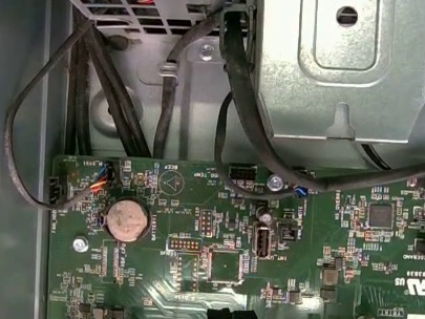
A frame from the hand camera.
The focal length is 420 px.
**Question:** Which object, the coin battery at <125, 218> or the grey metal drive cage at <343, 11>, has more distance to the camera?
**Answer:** The coin battery

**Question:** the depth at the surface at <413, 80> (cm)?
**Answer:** 12.0 cm

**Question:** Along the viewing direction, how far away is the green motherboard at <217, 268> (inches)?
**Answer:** 8.0 in

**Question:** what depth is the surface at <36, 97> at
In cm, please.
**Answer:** 18.8 cm

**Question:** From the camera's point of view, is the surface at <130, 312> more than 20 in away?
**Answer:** No

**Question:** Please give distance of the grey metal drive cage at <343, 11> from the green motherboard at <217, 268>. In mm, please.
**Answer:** 132 mm

